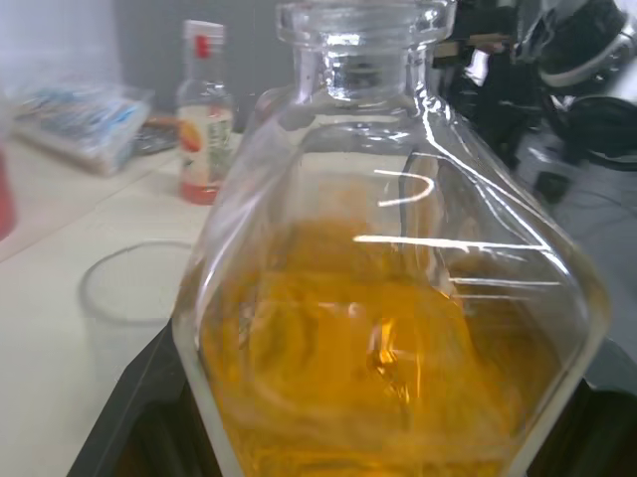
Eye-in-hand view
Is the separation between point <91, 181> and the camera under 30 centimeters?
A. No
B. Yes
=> A
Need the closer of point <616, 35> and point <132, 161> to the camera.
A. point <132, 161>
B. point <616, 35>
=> B
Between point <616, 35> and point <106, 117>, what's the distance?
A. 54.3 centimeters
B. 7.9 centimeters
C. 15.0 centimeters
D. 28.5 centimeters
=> A
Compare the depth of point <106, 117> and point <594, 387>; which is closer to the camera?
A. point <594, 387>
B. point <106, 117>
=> A
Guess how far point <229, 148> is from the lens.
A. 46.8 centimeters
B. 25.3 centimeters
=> A
